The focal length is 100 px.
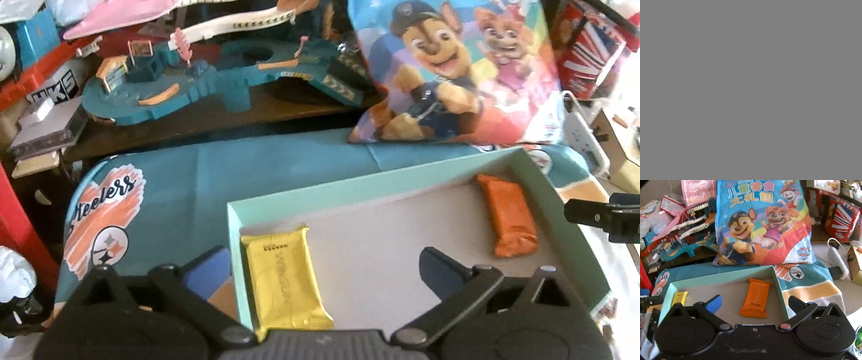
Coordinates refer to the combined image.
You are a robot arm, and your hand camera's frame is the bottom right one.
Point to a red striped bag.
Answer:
(841, 221)

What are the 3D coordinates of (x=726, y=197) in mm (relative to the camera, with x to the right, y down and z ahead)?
(-132, -346, 380)

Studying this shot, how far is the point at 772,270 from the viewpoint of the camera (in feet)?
0.964

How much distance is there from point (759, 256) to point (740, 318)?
198mm

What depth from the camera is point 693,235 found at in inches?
21.78

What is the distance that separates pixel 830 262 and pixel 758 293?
36.1 cm

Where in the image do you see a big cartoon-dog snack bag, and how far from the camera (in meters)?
[762, 225], 0.336 meters

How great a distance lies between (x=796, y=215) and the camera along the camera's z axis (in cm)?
32.8

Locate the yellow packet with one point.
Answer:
(679,298)

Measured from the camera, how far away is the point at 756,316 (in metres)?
0.241

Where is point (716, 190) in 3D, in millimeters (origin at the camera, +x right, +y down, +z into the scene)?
(-241, -508, 464)

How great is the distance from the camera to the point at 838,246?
0.450 metres

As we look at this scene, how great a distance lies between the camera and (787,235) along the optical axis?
307 mm

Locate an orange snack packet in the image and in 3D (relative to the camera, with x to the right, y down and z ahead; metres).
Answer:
(755, 298), at (0.003, 0.073, 0.266)

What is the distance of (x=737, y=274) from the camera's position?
0.305 meters

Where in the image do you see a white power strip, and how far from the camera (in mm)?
(837, 260), 328 mm

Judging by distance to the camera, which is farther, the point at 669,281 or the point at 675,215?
the point at 675,215

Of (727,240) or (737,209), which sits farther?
(737,209)

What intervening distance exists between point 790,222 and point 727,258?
25.4cm

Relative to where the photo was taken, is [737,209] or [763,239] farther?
[737,209]

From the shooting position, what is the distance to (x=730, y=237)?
346 millimetres

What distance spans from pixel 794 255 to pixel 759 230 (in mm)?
145
